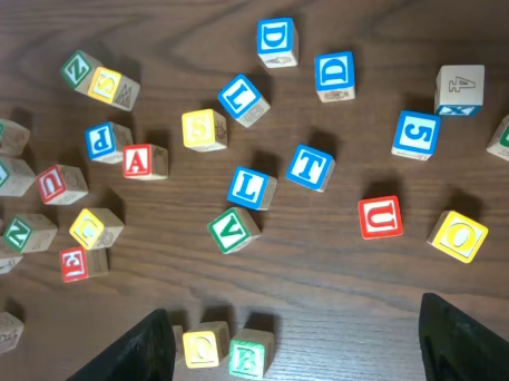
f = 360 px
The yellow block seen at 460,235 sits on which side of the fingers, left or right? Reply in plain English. The lateral correction needed for the yellow block seen at 460,235 is to the right.
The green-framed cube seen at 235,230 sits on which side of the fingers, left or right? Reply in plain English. The lateral correction needed for the green-framed cube seen at 235,230 is to the left.
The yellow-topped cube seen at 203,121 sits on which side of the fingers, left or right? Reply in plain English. The lateral correction needed for the yellow-topped cube seen at 203,121 is to the left.
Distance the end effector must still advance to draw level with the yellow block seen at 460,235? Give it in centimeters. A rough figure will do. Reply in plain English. In the pointing direction, the distance still to close between the jaws and the yellow block seen at 460,235 is 16 centimeters.
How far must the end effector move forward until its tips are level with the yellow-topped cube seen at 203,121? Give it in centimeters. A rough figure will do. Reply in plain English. Along the gripper's pointing direction, the yellow-topped cube seen at 203,121 lies ahead of the fingertips by 24 centimeters.
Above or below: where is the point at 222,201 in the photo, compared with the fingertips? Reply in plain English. The point at 222,201 appears above the fingertips in the photo.
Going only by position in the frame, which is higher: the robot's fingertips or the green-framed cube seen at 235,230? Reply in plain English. In the frame, the green-framed cube seen at 235,230 appears higher than the robot's fingertips.
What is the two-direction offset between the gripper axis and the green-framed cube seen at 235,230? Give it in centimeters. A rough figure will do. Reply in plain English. The sideways and vertical offset from the gripper's axis to the green-framed cube seen at 235,230 is 4 centimeters left and 8 centimeters down.
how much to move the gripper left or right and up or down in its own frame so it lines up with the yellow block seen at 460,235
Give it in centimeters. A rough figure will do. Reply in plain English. The sideways and vertical offset from the gripper's axis to the yellow block seen at 460,235 is 13 centimeters right and 6 centimeters down.
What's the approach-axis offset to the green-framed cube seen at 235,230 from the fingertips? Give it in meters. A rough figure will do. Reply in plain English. Ignoring sideways offset, the green-framed cube seen at 235,230 is ahead of the fingertips along the gripper's pointing direction by 0.19 meters.
